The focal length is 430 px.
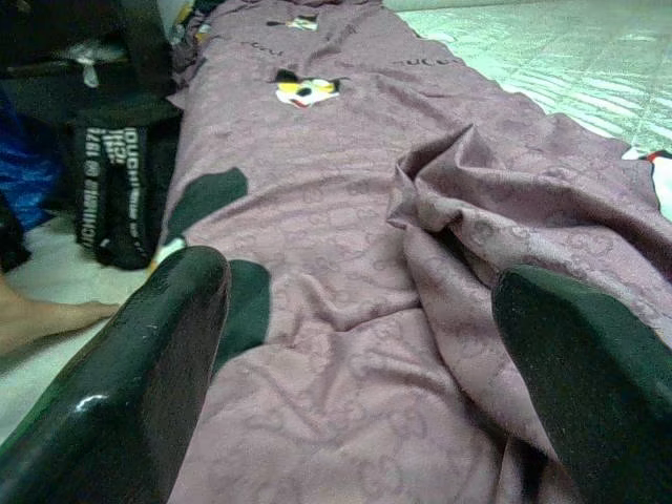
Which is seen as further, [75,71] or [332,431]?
[75,71]

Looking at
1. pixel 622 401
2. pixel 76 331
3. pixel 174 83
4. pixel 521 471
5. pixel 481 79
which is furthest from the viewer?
pixel 174 83

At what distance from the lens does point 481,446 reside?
16.0cm

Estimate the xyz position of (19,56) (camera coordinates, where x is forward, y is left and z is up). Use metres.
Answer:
(0.849, 0.630, 0.385)

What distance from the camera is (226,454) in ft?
0.554

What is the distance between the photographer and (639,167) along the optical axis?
1.056ft

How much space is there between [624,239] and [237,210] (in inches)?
9.91

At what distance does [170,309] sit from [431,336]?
0.153 metres

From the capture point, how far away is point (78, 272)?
38.45 inches

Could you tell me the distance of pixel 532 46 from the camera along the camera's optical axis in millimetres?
860

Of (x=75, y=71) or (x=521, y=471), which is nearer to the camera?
(x=521, y=471)

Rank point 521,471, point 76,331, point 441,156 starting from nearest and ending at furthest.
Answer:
point 521,471 < point 441,156 < point 76,331

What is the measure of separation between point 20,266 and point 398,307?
1.100 meters

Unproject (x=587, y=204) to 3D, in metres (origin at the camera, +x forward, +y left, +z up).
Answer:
(0.189, -0.111, 0.021)

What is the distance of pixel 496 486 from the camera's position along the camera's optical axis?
14.9 cm

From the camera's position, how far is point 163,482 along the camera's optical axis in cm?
6.8

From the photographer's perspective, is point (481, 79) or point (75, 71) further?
point (75, 71)

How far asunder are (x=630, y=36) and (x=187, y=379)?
1.151 metres

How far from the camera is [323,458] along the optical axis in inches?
6.22

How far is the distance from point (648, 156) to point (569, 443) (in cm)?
48.3

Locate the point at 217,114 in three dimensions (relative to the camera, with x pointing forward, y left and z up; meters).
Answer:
(0.554, 0.156, 0.176)

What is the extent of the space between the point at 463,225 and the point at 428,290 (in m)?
0.036

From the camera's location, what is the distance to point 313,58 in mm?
726
